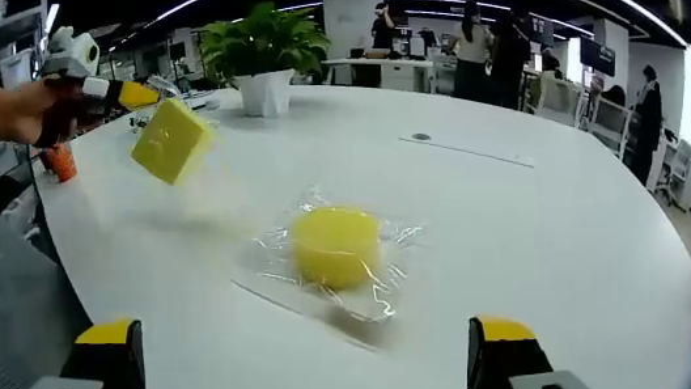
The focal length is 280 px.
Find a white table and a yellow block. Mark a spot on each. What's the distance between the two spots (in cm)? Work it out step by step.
White table: pixel (514, 246), depth ≈ 24.2 cm
Yellow block: pixel (334, 244), depth ≈ 22.6 cm
Offset in the image plane ≈ 21.2 cm
Depth offset = 24.2 - 22.6 = 1.6 cm
Distance = √(offset in the image plane² + depth offset²) = √(21.2² + 1.6²) = 21.3 cm
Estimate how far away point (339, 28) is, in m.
5.00
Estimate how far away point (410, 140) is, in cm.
52.3
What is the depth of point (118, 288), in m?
0.24
